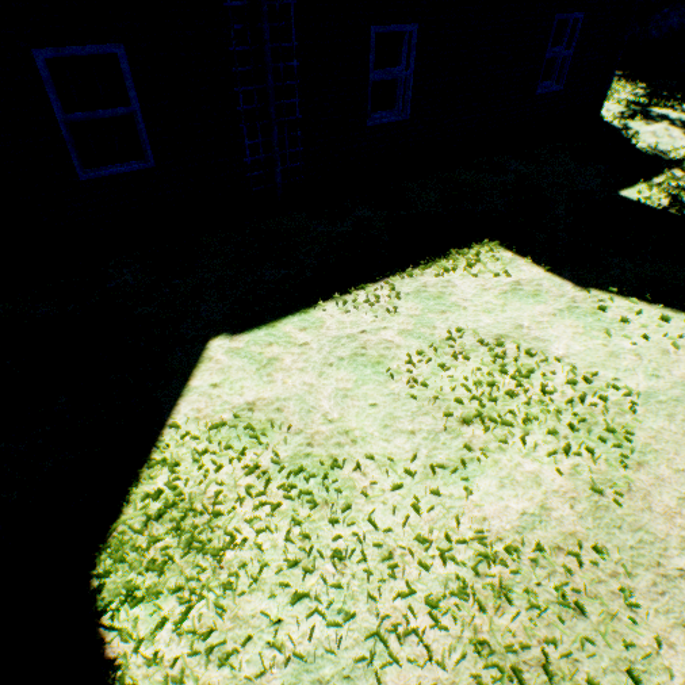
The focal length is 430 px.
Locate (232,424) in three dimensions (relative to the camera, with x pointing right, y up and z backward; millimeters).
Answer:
(-1049, -765, -4161)

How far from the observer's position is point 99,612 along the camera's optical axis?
298cm

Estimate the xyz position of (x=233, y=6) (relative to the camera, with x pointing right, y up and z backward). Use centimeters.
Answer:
(-152, 469, -570)

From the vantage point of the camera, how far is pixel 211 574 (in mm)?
3205

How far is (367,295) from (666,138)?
9.89 meters

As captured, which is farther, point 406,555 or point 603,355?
point 603,355

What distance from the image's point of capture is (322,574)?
316cm

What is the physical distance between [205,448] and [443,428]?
7.18ft

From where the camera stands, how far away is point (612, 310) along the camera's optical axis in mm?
5561

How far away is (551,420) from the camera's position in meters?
4.26

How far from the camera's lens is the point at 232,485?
3.71 m

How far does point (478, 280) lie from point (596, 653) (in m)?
4.23

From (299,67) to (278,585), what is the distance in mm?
7075

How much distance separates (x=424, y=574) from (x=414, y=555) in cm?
14

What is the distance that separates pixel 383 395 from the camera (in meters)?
4.45

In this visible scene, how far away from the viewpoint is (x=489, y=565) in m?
3.24

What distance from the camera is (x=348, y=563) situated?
129 inches

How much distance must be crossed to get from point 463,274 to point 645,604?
404 cm

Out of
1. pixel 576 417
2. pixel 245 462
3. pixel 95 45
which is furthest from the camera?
pixel 95 45

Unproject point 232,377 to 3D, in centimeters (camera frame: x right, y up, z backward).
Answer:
(-117, -35, -460)

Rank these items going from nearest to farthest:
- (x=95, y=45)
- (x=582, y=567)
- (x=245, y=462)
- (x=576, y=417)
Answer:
(x=582, y=567) < (x=245, y=462) < (x=576, y=417) < (x=95, y=45)

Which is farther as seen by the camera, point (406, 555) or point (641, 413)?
point (641, 413)

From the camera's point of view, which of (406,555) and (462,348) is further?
(462,348)
